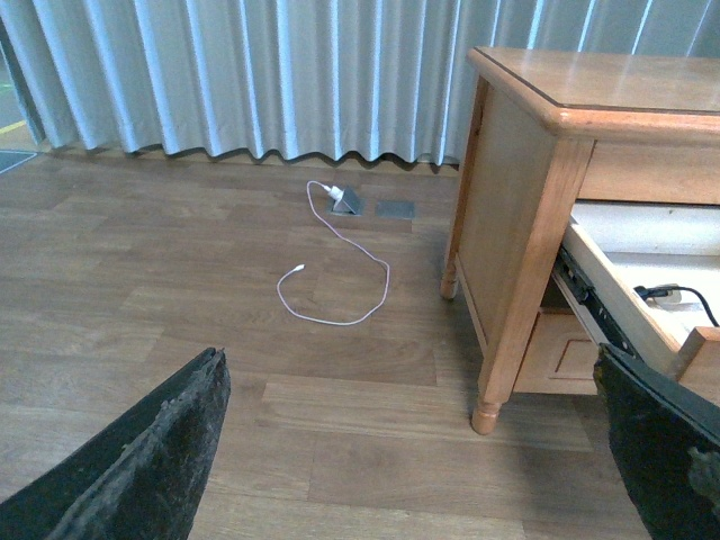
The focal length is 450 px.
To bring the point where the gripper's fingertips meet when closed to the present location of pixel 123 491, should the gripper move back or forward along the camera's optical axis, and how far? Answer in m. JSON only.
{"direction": "back", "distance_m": 0.035}

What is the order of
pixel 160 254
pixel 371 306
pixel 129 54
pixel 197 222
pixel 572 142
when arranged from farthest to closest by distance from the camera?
pixel 129 54 → pixel 197 222 → pixel 160 254 → pixel 371 306 → pixel 572 142

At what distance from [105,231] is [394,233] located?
32.57 inches

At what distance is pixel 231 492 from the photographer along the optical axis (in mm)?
637

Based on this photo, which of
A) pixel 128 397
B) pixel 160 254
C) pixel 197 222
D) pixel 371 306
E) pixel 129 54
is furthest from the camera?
pixel 129 54

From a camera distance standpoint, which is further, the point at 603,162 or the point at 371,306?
the point at 371,306

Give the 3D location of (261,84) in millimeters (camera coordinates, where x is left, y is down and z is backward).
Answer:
(347, -677, -1581)

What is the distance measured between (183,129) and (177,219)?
0.545 metres

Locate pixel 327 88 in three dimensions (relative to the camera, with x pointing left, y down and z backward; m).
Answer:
(0.112, -0.666, -1.584)

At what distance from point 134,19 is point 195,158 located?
49.7 cm

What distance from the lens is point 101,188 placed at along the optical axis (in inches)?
60.01

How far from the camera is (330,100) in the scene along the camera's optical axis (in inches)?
63.25

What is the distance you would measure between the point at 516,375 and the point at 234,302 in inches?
25.15

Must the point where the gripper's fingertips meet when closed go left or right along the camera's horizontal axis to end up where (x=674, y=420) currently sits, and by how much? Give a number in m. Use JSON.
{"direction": "right", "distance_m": 0.044}

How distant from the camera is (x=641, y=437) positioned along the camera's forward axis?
82 mm

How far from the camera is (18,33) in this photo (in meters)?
1.508

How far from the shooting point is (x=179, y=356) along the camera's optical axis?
2.845 feet

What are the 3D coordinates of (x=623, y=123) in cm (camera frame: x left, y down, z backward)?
(-24.2, -14.0, -40.7)

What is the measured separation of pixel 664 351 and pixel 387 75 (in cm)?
146.6

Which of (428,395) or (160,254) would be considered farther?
(160,254)

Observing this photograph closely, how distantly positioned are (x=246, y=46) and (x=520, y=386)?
1.386 meters

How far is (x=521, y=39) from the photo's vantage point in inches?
57.88

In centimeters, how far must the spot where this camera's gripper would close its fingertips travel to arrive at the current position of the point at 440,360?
79.4

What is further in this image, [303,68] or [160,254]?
[303,68]

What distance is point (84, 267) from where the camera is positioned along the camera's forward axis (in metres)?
1.115

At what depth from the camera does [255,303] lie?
3.310 ft

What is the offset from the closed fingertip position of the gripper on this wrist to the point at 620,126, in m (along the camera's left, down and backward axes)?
(-0.230, -0.159, -0.306)
